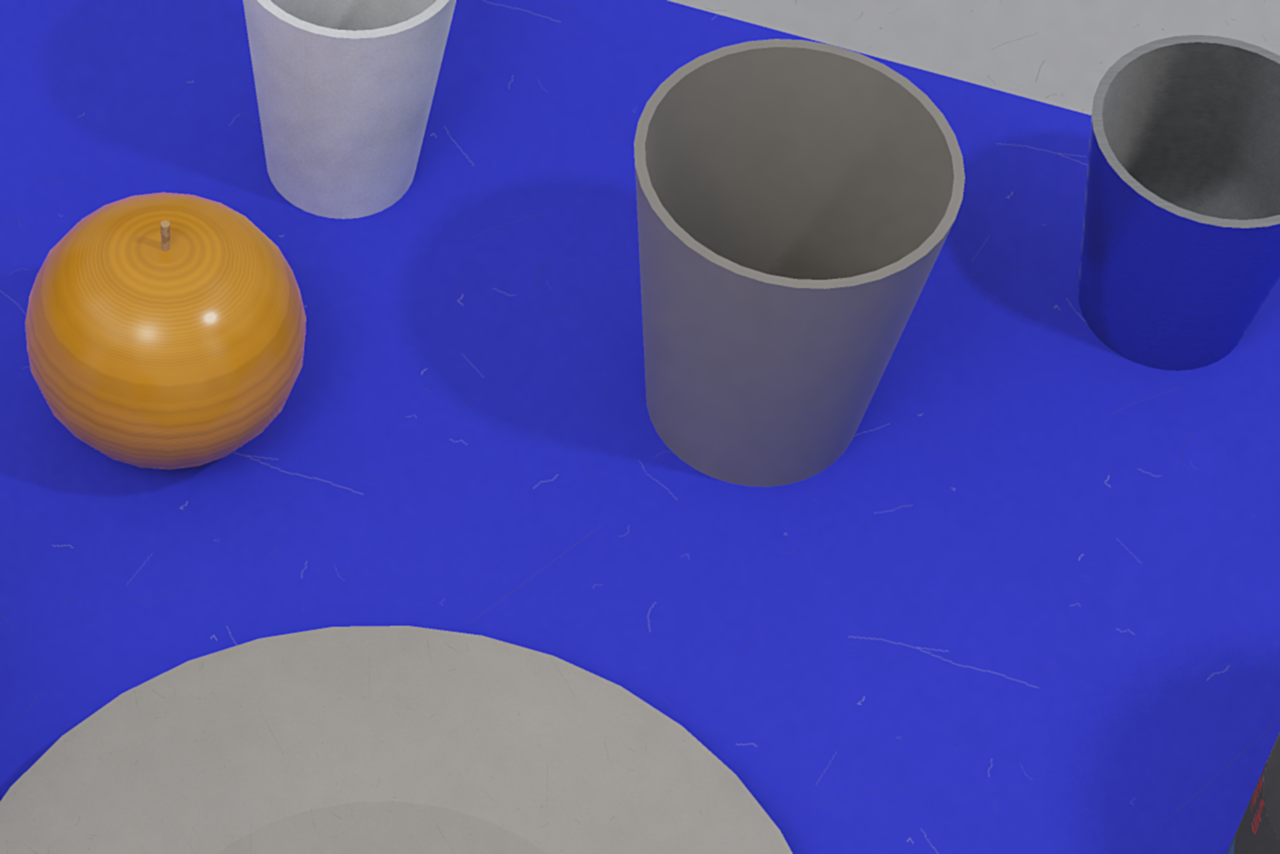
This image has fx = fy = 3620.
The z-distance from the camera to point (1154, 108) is 109.1 cm.
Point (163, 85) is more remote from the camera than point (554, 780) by 15.4 cm.
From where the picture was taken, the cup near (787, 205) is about 106.2 cm away.
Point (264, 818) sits 97.0 cm from the camera.
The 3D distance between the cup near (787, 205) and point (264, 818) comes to 24.1 cm.
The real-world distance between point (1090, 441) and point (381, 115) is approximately 23.3 cm.
